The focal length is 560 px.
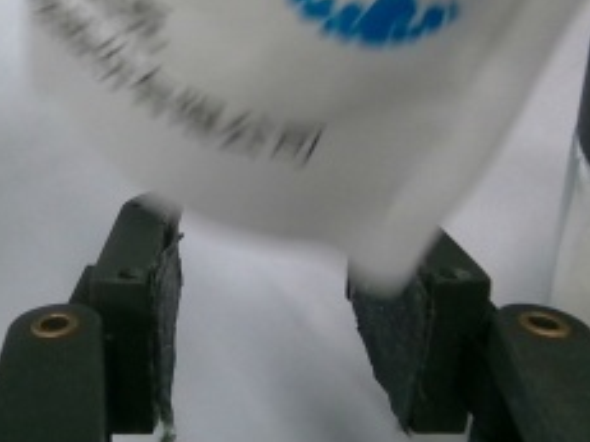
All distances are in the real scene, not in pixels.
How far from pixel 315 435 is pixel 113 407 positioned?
0.067 m

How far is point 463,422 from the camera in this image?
3.19 inches

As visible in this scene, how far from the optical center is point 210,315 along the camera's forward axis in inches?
6.13

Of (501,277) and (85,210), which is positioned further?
(85,210)

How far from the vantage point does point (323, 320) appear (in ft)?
0.484

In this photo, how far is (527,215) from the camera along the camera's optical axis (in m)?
0.153

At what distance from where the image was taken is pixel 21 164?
0.220 metres

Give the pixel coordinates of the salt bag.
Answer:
(295,52)

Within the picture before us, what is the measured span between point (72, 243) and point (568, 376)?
0.528 feet

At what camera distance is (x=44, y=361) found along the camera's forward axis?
62mm

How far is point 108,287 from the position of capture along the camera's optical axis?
72 millimetres

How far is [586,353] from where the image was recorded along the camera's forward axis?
0.069m

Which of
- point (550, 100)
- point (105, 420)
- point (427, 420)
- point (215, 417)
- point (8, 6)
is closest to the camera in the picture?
point (105, 420)

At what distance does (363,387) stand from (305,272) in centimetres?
3.6

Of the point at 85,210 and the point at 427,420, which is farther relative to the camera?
the point at 85,210

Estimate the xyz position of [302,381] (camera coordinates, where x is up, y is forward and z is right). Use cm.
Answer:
(-3.9, 13.9, 0.1)

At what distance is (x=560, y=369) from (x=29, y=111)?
24.3 cm

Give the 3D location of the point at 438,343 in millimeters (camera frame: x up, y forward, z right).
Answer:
(-16, 77, 18)
